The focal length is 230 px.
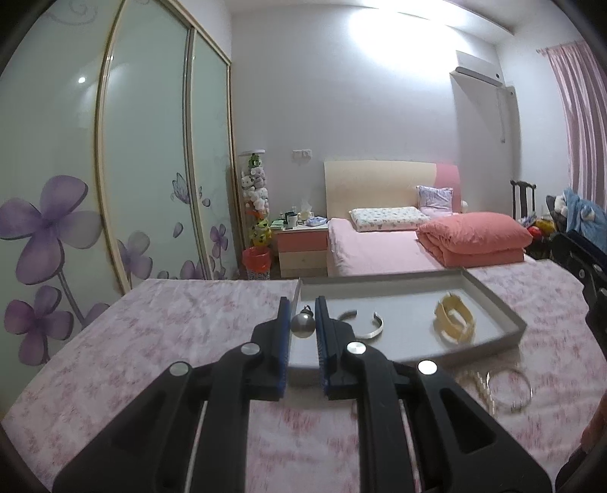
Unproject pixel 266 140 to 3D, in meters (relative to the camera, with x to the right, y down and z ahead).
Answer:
(-0.367, -1.058, 2.118)

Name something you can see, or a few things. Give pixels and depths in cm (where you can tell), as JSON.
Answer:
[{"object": "pink floral counter", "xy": [171, 334], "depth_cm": 30.9}, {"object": "grey tray", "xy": [508, 322]}, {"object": "small pearl pendant", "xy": [302, 325], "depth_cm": 12.0}]

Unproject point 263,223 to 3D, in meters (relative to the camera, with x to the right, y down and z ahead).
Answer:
(-0.370, -0.219, 2.145)

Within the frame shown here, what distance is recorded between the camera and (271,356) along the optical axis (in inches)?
2.91

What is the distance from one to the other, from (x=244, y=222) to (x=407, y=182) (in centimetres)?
169.3

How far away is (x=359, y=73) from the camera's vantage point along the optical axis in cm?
185.8

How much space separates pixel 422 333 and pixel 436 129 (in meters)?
2.54

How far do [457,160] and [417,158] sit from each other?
0.54 meters

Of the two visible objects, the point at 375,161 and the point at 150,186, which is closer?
the point at 150,186

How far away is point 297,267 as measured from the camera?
2.11 meters

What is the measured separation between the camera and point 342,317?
332 millimetres

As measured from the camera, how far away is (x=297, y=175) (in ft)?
7.25

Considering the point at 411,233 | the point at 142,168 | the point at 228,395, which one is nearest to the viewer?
the point at 228,395

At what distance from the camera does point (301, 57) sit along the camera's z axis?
182.7cm

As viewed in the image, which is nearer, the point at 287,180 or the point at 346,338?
the point at 346,338

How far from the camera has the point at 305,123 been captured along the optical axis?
80.98 inches

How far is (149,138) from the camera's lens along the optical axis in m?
0.93

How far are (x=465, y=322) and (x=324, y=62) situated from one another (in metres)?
2.55
